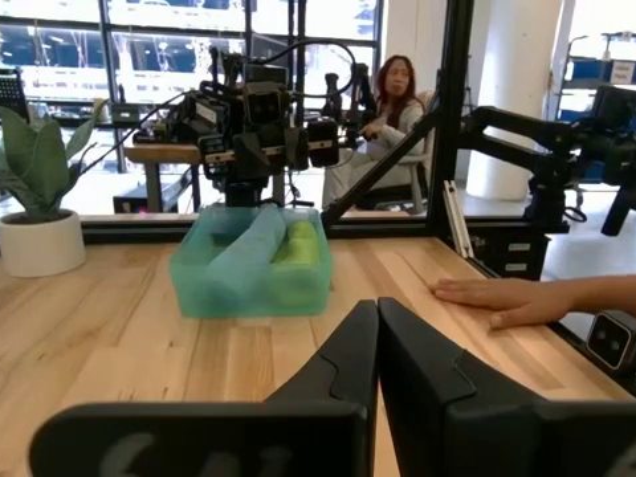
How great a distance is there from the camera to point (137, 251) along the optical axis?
26.59 inches

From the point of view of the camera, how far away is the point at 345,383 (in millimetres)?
63

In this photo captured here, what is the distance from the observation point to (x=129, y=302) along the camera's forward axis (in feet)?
1.702

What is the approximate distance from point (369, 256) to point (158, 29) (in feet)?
11.454

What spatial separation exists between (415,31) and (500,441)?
415.3 centimetres

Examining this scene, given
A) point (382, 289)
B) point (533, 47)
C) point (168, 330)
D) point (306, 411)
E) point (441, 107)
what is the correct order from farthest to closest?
point (533, 47), point (441, 107), point (382, 289), point (168, 330), point (306, 411)

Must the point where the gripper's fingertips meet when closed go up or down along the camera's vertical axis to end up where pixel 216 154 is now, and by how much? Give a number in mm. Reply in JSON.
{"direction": "up", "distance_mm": 130}

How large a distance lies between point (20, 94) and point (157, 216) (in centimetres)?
347.4

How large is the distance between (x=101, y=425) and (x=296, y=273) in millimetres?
451

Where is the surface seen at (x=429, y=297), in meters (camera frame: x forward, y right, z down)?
(0.552, 0.146, 0.077)

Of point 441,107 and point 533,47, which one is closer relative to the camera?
point 441,107

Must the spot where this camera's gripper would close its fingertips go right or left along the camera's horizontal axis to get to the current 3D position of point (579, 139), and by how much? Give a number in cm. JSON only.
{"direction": "right", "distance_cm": 41.7}

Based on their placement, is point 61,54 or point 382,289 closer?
point 382,289

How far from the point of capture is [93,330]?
0.456 meters

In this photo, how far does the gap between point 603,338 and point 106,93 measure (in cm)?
391.1

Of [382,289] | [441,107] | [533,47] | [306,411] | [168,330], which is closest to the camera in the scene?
[306,411]

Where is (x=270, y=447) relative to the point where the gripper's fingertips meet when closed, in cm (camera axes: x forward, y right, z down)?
(-7.3, -1.8, -0.3)

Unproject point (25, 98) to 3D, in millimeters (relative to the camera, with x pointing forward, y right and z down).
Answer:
(3447, -2302, -1101)

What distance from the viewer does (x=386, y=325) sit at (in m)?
0.088

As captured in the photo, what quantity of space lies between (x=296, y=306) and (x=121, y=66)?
12.032ft

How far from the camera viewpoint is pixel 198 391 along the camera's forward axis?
1.214 feet

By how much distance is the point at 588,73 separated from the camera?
3.507 metres

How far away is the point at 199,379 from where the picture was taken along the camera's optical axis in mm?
386

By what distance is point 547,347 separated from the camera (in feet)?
1.461

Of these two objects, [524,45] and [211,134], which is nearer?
[211,134]

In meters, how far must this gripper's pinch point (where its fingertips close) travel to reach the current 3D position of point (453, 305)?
0.457

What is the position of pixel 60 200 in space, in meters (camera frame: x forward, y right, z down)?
(0.599, -0.354, -0.052)
